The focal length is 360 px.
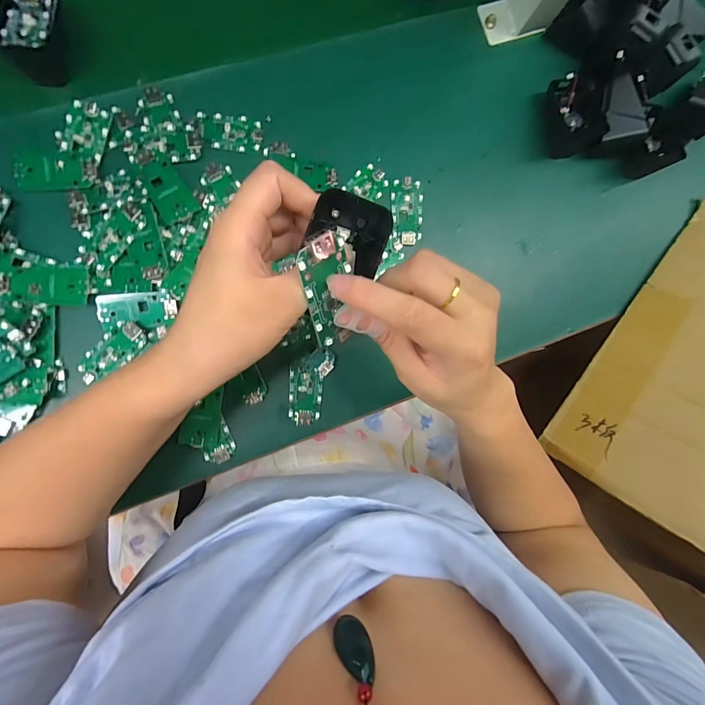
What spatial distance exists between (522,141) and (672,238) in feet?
0.648

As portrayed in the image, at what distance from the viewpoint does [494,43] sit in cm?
36.5

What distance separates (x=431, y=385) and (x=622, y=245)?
1.071 ft

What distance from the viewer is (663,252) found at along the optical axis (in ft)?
1.277

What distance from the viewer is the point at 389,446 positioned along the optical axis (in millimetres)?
403

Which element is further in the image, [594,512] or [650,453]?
[594,512]

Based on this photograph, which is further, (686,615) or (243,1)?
(243,1)

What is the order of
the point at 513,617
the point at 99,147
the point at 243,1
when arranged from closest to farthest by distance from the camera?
the point at 513,617, the point at 99,147, the point at 243,1

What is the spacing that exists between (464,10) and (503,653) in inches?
20.37

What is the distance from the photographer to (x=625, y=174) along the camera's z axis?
37.7 cm

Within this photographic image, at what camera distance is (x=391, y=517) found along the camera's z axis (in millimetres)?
196

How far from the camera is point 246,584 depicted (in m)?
0.177

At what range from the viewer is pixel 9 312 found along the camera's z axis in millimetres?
296

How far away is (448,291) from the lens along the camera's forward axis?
0.181 m

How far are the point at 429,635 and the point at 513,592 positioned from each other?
0.157 ft

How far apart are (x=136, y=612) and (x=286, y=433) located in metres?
0.194

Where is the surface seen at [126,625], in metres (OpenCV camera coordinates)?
(-0.091, 0.109, 0.145)

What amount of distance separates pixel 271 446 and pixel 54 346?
0.672ft

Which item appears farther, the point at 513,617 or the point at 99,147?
the point at 99,147

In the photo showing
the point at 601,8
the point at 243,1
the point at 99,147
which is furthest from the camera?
the point at 243,1

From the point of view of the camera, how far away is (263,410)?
33.6 centimetres

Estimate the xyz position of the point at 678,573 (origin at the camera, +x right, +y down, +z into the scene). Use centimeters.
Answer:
(30.8, 20.9, 34.2)

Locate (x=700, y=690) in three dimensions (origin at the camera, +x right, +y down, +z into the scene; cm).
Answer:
(17.1, 16.6, 17.8)
